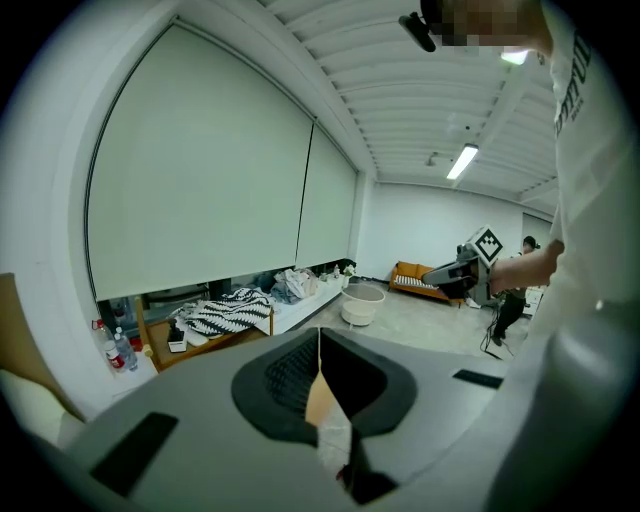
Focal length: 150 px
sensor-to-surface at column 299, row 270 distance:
6 ft
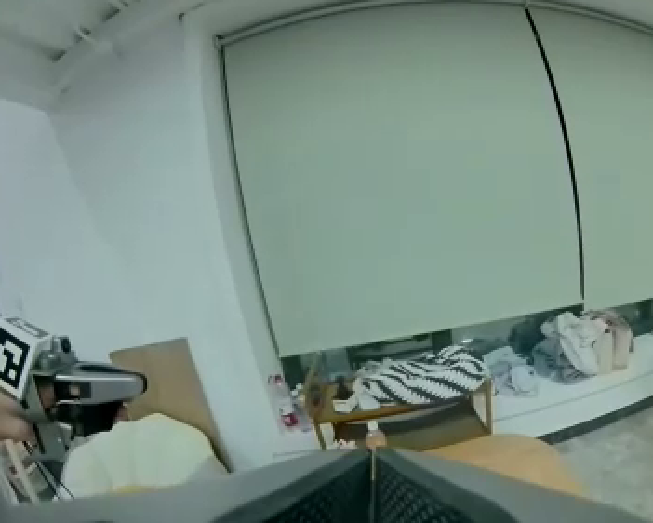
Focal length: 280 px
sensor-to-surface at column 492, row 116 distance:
4 ft
